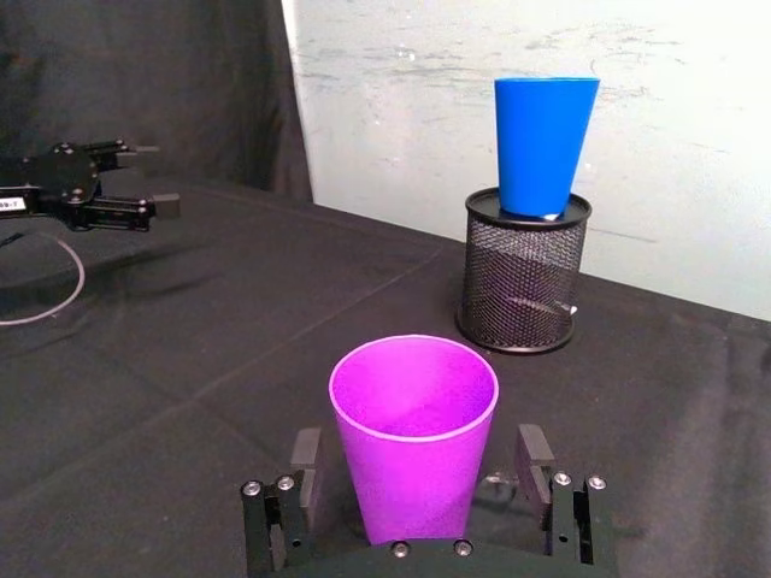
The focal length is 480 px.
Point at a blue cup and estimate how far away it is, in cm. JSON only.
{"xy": [542, 113], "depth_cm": 27.5}
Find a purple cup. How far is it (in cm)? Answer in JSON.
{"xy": [413, 397], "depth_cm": 22.0}
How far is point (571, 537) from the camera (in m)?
0.121
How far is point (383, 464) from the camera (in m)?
0.161
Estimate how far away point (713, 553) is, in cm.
20.0
